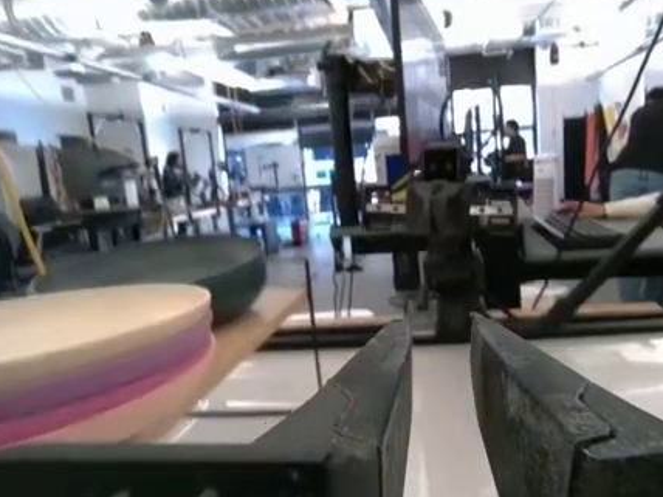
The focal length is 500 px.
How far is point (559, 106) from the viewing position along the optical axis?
4.64 meters

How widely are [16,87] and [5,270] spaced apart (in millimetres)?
1598

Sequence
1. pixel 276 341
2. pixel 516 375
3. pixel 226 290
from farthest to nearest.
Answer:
pixel 276 341
pixel 226 290
pixel 516 375

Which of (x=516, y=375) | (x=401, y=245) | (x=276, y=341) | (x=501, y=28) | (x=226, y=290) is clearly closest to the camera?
(x=516, y=375)

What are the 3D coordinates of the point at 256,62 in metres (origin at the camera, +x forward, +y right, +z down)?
(4.933, -0.694, -1.765)

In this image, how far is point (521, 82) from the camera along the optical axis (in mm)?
4663

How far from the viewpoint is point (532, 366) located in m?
0.08

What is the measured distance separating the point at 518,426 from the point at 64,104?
5527mm

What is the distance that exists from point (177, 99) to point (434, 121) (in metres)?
4.23

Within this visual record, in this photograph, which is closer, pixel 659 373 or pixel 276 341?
pixel 659 373

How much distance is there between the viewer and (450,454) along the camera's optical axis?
44.8 centimetres

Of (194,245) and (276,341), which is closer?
(194,245)

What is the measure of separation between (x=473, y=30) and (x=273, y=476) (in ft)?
16.80

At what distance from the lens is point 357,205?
1.18 metres

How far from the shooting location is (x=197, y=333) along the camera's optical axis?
27.8cm

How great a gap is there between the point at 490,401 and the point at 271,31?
5.04 meters

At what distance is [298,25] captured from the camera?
181.64 inches

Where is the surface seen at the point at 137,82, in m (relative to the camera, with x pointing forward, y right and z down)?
(4.911, -1.769, -1.527)

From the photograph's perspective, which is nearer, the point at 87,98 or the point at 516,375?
the point at 516,375

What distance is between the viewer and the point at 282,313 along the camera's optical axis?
0.47m

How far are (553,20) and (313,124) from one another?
2.47 m

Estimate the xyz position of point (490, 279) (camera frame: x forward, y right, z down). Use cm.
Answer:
(102.5, 33.6, 6.5)

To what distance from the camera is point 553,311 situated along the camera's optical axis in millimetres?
703
